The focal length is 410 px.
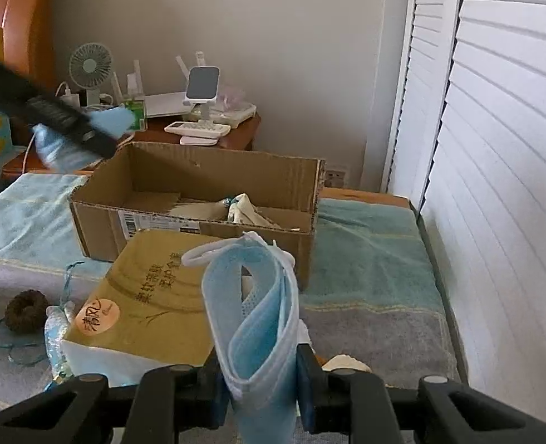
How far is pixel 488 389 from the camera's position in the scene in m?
0.245

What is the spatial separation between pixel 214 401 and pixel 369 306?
26.5cm

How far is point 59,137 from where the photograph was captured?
0.219m

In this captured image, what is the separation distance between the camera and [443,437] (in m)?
0.064

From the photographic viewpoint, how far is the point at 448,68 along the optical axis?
0.416m

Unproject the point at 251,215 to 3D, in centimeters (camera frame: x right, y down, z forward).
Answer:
(-1.8, -0.6, 35.3)

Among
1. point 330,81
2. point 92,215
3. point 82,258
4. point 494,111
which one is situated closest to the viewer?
point 494,111

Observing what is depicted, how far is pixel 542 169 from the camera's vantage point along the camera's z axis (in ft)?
0.715

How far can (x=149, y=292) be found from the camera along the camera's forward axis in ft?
0.850

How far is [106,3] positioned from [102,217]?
848 mm

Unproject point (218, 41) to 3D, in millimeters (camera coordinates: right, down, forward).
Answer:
(-131, -446, 948)

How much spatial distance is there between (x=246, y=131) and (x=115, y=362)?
74.9 cm

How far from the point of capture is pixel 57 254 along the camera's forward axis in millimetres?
392

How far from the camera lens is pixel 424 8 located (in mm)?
689

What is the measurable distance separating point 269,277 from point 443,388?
7.2 centimetres

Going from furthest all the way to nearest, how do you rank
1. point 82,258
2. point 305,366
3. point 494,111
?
point 82,258
point 494,111
point 305,366

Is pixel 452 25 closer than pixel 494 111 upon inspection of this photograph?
No

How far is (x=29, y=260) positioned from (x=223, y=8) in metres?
0.779

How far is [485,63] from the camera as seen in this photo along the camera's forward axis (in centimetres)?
31.7

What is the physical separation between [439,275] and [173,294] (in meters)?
0.276

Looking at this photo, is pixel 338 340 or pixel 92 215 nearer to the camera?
pixel 338 340

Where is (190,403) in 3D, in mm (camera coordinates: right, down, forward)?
(-19, 41, 87)

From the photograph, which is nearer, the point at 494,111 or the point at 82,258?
the point at 494,111
